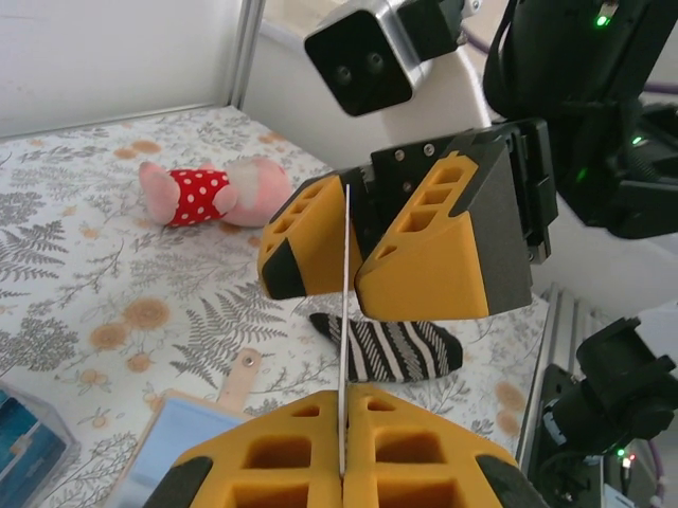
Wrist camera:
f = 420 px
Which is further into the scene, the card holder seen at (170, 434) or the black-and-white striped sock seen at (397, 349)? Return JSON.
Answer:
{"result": "black-and-white striped sock"}
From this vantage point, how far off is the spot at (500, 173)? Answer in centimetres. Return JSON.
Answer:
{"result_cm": 13.4}
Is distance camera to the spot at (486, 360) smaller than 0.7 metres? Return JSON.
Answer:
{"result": true}
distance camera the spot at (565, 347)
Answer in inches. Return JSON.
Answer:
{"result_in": 23.4}
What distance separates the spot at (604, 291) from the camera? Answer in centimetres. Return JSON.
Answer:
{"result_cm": 71.3}
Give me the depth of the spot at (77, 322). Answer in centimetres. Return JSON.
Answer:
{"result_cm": 37.2}
